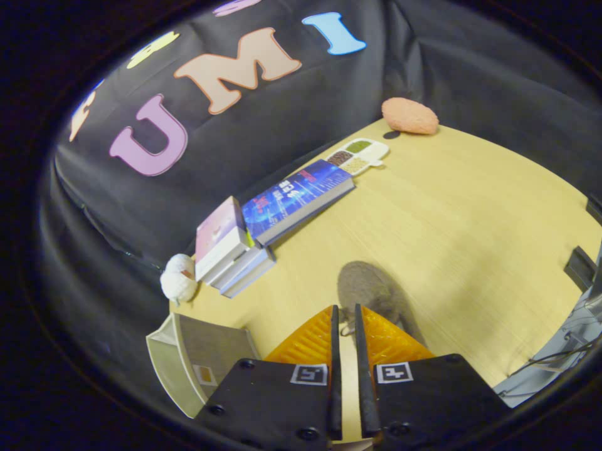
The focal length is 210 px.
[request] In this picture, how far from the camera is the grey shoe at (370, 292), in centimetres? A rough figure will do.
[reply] approx. 25 centimetres
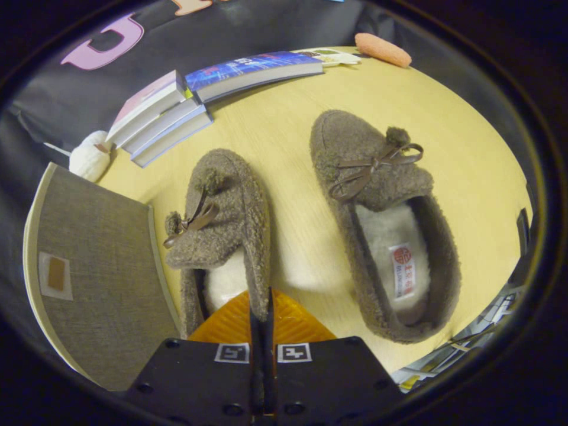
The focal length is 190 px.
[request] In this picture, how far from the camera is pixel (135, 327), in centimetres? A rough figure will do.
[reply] approx. 12 centimetres
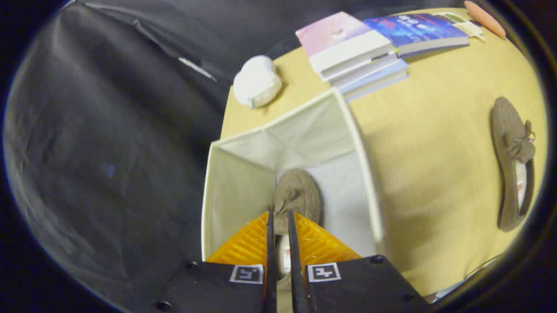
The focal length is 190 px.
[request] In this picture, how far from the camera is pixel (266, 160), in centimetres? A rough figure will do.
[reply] approx. 33 centimetres
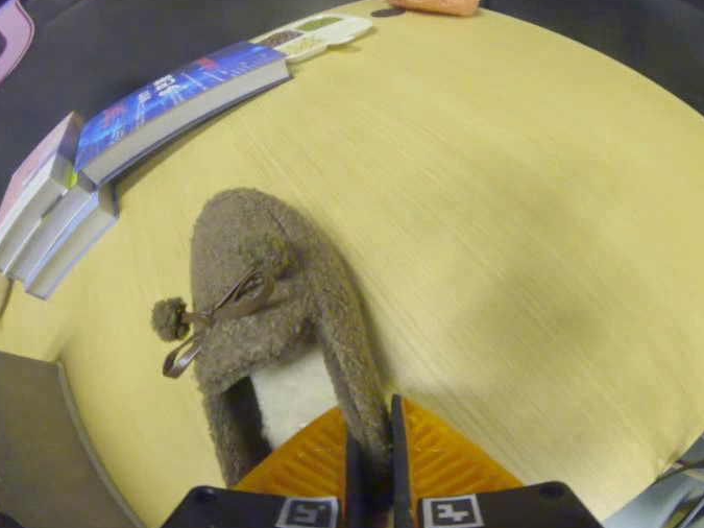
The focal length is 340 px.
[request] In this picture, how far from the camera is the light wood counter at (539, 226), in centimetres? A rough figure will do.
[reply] approx. 22 centimetres
